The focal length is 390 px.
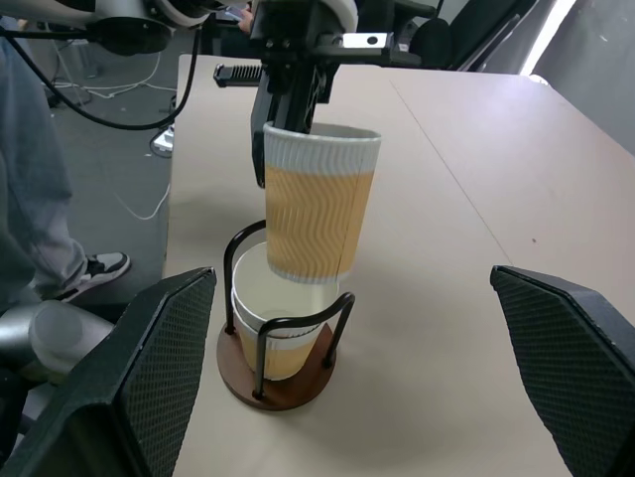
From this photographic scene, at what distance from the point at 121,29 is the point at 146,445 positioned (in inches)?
13.66

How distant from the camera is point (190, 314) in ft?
0.279

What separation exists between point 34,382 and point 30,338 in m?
0.057

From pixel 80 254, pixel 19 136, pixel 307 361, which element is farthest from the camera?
pixel 80 254

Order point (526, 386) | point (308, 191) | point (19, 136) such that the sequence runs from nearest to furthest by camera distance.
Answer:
point (526, 386)
point (308, 191)
point (19, 136)

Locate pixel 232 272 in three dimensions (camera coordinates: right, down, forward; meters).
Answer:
(-0.052, 0.022, 0.254)

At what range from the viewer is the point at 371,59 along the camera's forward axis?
0.211 meters

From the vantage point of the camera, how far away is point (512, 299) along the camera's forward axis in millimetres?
94

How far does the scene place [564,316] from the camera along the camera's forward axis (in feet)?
0.245

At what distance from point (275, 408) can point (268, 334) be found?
0.103 meters

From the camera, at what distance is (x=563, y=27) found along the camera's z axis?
3.541 ft

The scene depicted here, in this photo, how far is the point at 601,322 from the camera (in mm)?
69

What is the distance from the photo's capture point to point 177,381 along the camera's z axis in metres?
0.076

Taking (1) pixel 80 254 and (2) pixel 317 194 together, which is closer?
(2) pixel 317 194

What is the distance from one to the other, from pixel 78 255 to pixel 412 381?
1.054 meters

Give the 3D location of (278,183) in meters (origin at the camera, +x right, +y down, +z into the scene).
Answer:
(-0.018, -0.029, 0.206)

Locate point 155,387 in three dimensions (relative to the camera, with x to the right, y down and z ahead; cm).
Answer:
(-2.7, 2.5, 6.7)

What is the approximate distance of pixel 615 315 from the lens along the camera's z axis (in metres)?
0.071

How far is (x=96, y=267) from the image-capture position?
1.162m

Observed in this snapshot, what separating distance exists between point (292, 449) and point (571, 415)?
26.3cm

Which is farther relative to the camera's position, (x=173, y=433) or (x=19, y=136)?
(x=19, y=136)

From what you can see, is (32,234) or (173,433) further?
(32,234)

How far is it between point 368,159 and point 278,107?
2.82 inches
